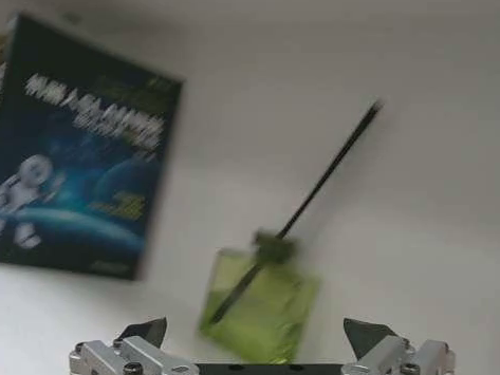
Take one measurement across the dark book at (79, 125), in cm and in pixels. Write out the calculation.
True size: about 24.8 cm
Edges: (48, 266), (96, 49)
Apparent size = sqrt((96 - 48)^2 + (266 - 49)^2) = 222 px
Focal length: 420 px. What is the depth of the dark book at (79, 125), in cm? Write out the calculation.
Distance from the camera = focal length * true size / apparent size = 420 * 24.8 / 222 = 46.9 cm
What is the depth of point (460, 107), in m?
0.32
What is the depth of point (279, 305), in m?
0.35
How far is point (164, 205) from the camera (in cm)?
51.5
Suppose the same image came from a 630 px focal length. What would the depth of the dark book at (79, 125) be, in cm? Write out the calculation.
Distance from the camera = focal length * true size / apparent size = 630 * 24.8 / 222 = 70.4 cm
